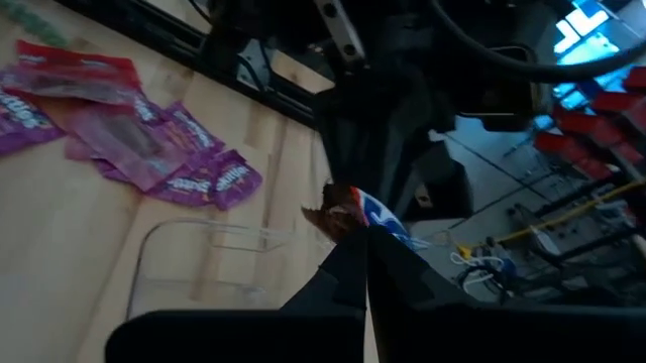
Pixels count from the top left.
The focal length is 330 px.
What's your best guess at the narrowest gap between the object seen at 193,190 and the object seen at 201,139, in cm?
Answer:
3.0
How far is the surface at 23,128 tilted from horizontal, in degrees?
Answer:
15
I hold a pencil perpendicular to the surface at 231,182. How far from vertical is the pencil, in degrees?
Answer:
9
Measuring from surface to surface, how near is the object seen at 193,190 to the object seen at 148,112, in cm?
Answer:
7.0
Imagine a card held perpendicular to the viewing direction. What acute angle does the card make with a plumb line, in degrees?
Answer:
40
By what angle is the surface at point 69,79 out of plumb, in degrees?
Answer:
81
